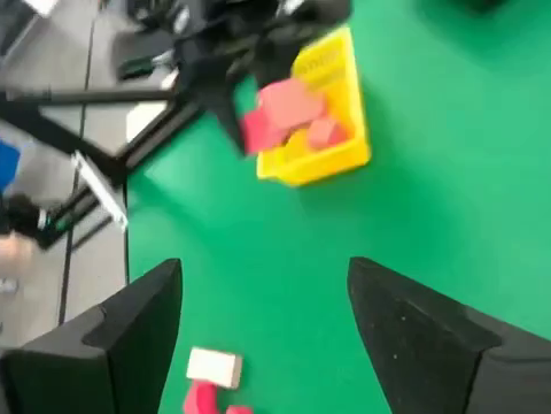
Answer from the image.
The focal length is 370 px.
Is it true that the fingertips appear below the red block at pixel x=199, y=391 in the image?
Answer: No
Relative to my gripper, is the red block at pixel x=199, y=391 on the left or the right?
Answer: Left
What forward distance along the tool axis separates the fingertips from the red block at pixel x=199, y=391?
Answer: About 0.184 metres
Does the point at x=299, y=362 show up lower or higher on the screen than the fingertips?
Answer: Lower
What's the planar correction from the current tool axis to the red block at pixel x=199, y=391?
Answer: Left by 0.040 metres, down by 0.244 metres
